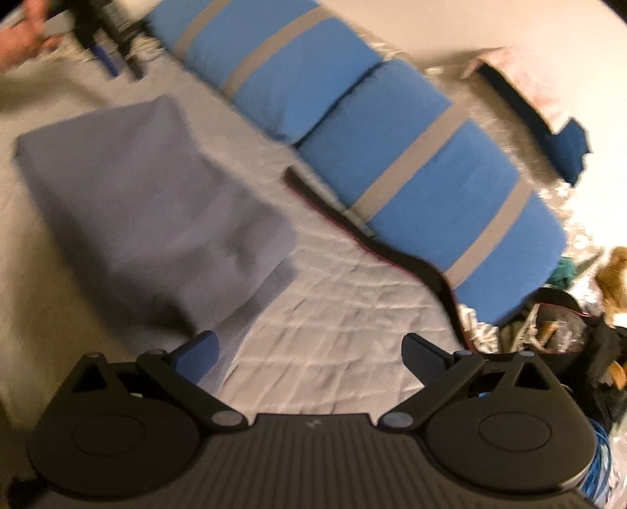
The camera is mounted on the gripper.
Please give distance of the folded grey-blue garment seen at (149,195) from the pale quilted bedspread seen at (333,313). In inches, please. Return JSON.
Answer: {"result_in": 9.6}
Are the camera and the pale quilted bedspread seen at (333,313) separated by more than 30 inches? Return JSON.
Answer: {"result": false}
Q: distance between the spot at (316,280) and the spot at (311,323)? In inches, please. Return JSON.
Answer: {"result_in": 2.8}
Which is further off, the spot at (336,263) or the folded grey-blue garment seen at (149,195)? Return JSON.
Answer: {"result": "spot at (336,263)"}
How far does the spot at (286,362) lie from the point of view of this shot? In inches, please. Return JSON.
Answer: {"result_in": 10.4}
Of the spot at (107,89) and the spot at (183,244), which one is farther from the camera? Return JSON.
Answer: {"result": "spot at (107,89)"}
